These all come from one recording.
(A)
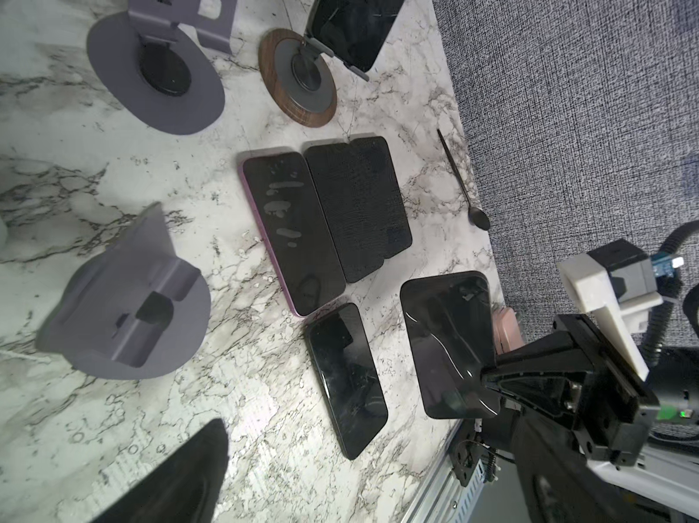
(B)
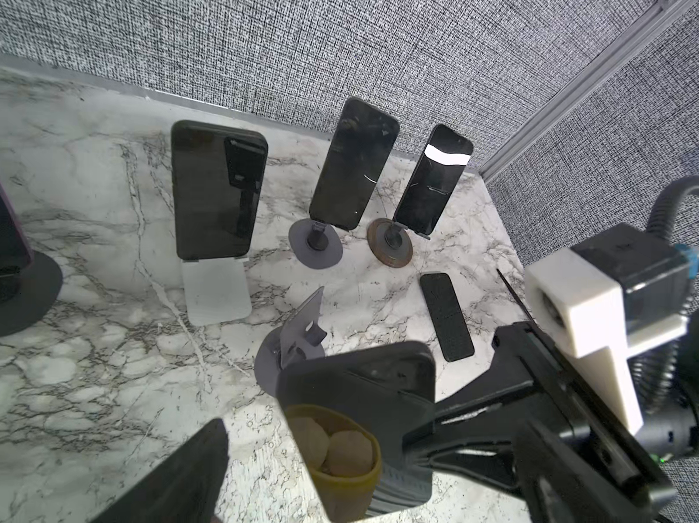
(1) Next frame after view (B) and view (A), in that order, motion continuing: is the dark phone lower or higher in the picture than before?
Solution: Lower
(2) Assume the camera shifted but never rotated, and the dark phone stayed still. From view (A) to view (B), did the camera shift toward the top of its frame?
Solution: No
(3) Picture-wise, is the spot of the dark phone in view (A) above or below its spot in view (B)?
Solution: Below
